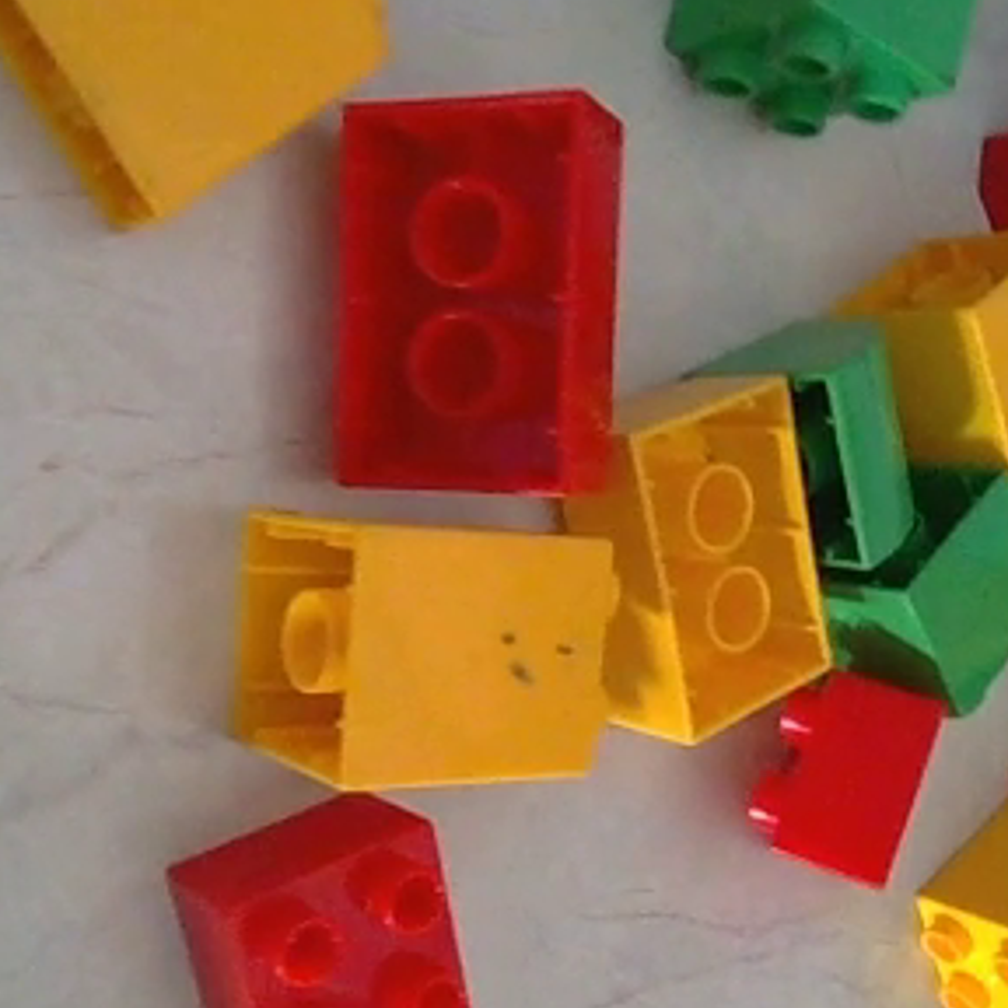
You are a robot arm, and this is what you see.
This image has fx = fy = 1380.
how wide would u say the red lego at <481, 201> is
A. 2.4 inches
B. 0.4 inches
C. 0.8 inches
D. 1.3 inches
D. 1.3 inches
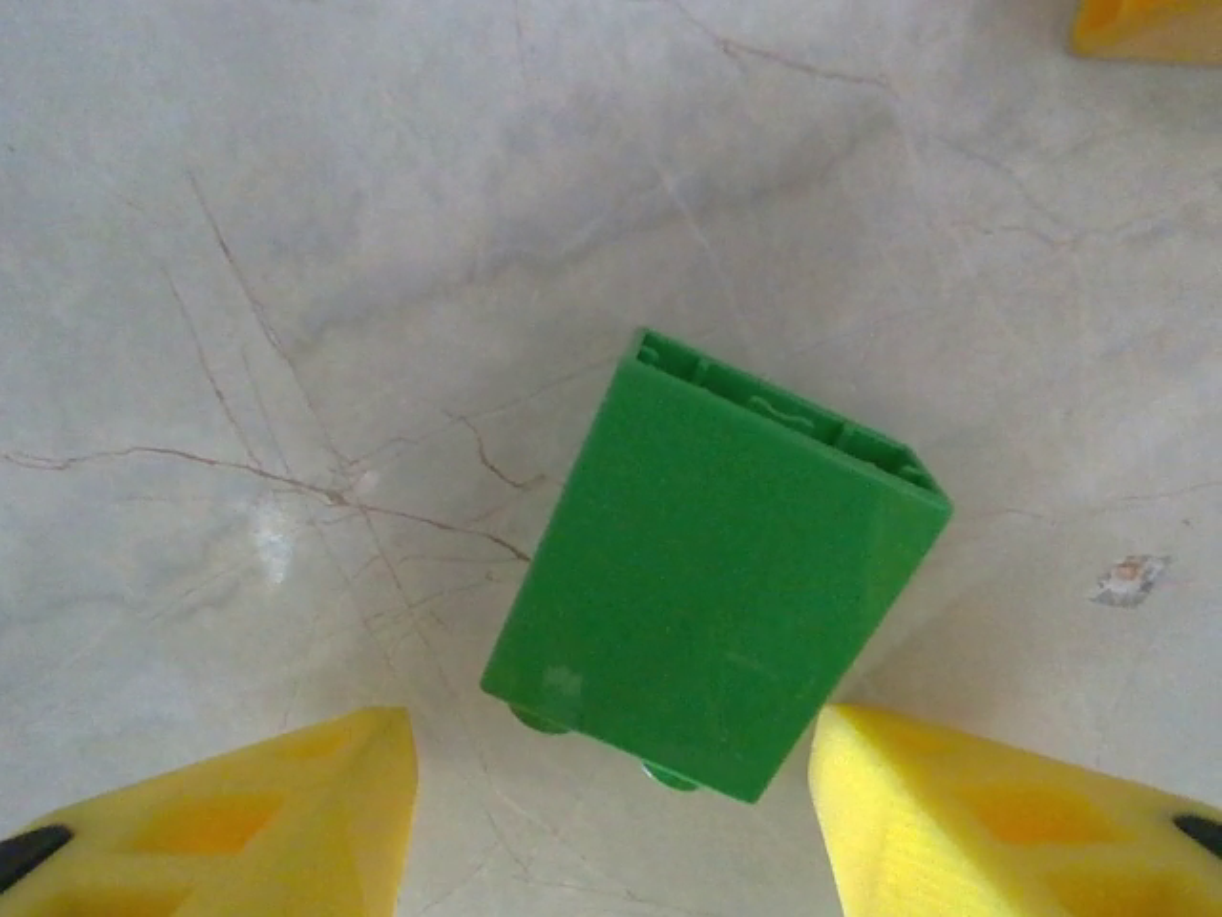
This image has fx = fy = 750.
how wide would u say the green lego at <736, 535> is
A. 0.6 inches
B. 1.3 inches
B. 1.3 inches
